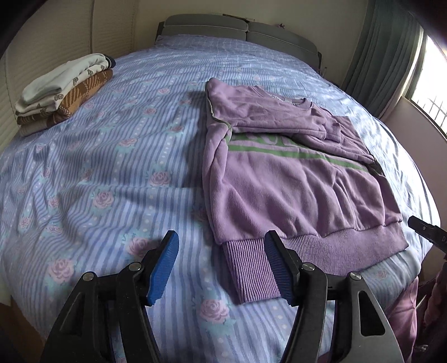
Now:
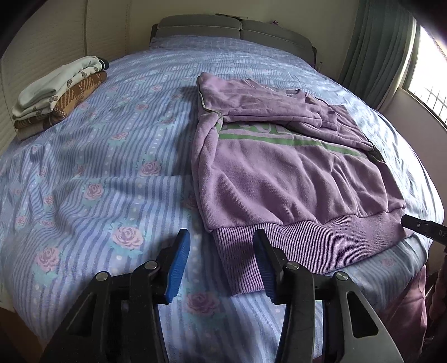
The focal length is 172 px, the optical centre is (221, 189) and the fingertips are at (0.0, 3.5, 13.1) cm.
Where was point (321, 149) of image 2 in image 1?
[325, 163]
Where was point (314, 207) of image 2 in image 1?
[316, 221]
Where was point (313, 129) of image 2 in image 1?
[317, 141]
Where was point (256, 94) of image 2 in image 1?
[263, 103]
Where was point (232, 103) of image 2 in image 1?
[240, 113]
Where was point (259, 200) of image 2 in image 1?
[265, 214]
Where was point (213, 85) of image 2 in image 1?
[222, 92]
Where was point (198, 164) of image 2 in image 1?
[209, 177]
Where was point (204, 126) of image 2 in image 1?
[214, 137]
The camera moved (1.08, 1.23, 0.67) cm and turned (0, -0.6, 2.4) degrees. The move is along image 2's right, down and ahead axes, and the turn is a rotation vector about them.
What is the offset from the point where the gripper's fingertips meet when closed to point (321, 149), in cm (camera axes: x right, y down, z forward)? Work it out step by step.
In image 1: (325, 163)
Lens distortion: too large to triangulate
Depth by eye ≈ 21.5 cm
Right of the camera ≈ 14.7 cm
Down from the camera ≈ -5.9 cm
From the fingertips = (right, down, depth) - fingertips = (14.7, -5.9, 21.5) - (0.0, 3.5, 13.1) = (14.7, -9.4, 8.4) cm
Between the fingers? no
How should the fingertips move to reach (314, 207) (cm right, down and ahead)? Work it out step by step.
In image 1: (316, 221)
Lens distortion: too large to triangulate
Depth by eye ≈ 16.4 cm
Right of the camera ≈ 10.1 cm
Down from the camera ≈ 2.0 cm
From the fingertips = (right, down, depth) - fingertips = (10.1, 2.0, 16.4) - (0.0, 3.5, 13.1) = (10.1, -1.5, 3.3) cm
Between the fingers? no
